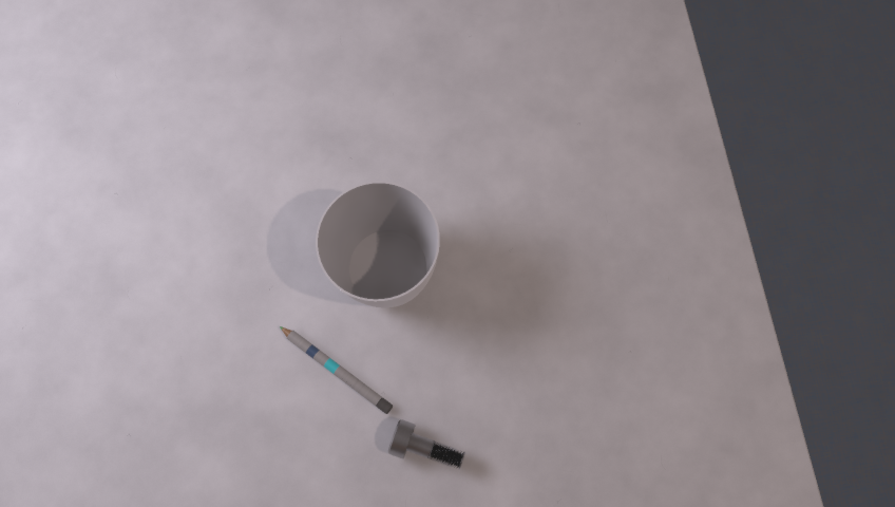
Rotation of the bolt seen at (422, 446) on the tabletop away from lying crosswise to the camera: 19 degrees
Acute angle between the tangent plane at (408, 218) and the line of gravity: 8 degrees
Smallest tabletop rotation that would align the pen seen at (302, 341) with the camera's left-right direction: 36 degrees
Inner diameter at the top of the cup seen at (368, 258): 94 millimetres
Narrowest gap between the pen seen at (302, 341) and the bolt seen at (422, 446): 13 millimetres
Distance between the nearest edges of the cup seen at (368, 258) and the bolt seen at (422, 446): 96 millimetres
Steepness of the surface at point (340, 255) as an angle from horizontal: 81 degrees
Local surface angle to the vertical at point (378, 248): 90 degrees
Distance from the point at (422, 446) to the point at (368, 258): 175 millimetres
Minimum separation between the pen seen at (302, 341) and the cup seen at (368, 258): 57 millimetres
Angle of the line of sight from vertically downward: 14 degrees
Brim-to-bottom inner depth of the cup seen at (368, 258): 99 millimetres
